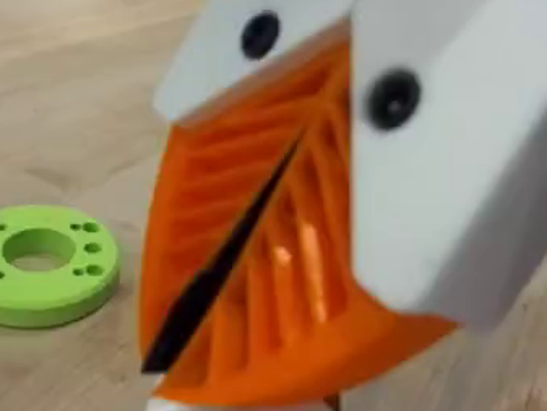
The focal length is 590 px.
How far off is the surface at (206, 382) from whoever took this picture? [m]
About 0.130 m from the camera.
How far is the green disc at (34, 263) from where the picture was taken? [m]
Approximately 0.369 m.
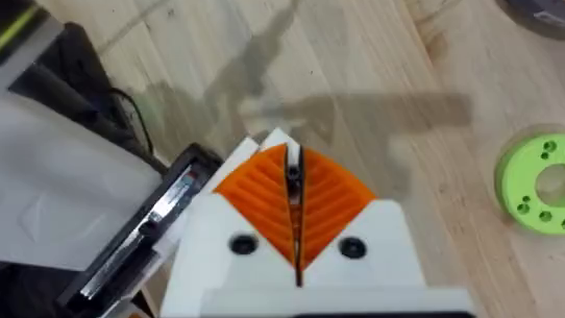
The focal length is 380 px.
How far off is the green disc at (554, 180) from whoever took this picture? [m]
About 0.338 m from the camera.
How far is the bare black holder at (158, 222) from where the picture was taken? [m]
Approximately 0.185 m.
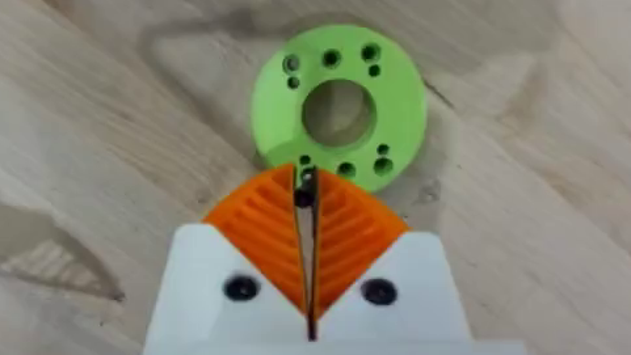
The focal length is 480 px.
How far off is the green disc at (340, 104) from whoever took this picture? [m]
About 0.257 m from the camera.
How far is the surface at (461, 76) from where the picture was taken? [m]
Approximately 0.257 m.
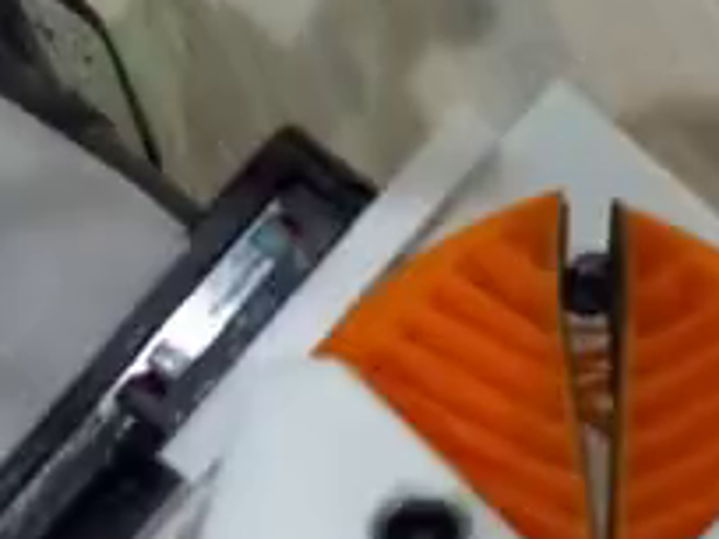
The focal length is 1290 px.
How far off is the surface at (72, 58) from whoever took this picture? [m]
About 0.413 m from the camera.
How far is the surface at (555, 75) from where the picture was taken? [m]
Approximately 0.373 m.
